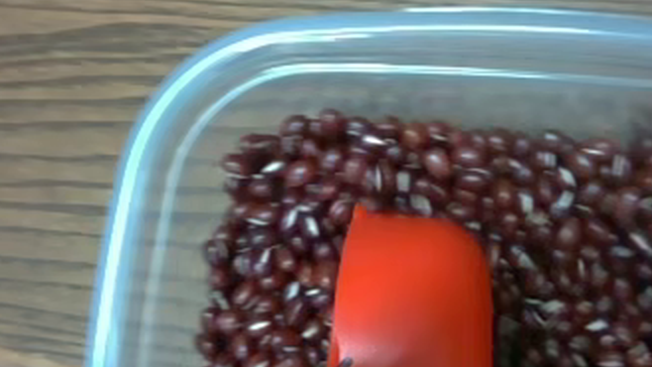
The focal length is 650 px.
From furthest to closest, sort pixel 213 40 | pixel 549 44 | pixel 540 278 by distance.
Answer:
pixel 213 40 > pixel 540 278 > pixel 549 44

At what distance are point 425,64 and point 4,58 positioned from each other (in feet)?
0.581

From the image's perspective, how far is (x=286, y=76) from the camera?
14.2 cm

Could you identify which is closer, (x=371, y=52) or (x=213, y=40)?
(x=371, y=52)

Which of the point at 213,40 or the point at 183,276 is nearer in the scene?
the point at 183,276

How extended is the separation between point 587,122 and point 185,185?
0.096 meters

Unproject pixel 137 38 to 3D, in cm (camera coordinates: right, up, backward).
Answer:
(-6.6, 5.1, -22.8)

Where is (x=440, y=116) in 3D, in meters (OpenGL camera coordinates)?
(0.028, 0.017, -0.159)

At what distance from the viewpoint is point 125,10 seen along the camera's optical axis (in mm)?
231

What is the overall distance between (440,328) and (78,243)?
14.7 centimetres

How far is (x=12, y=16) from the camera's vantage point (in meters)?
0.242

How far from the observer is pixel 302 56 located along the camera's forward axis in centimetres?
13.5

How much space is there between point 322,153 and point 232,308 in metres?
0.045

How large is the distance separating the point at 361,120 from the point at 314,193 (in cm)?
2.2

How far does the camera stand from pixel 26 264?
0.223 m

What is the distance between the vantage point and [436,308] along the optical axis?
119 millimetres

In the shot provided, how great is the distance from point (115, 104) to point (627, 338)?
0.573 ft

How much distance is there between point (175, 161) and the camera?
14.1 cm

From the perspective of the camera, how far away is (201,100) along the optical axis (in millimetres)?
138

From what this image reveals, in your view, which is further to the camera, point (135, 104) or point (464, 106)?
point (135, 104)

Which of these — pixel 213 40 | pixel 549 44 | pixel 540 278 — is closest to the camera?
pixel 549 44

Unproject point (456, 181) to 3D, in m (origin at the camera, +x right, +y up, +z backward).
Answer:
(0.032, 0.000, -0.157)

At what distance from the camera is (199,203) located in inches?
6.03
